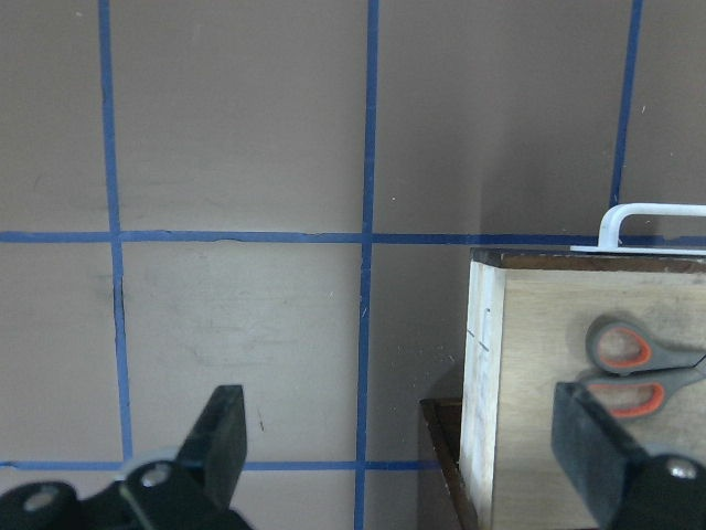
Compute the lateral displacement of the scissors from the center of the fingertips.
a: left 20.4 cm b: right 20.4 cm
=> b
Camera-to-scissors range?
a: 60.7 cm b: 92.7 cm c: 39.7 cm d: 141.6 cm
=> c
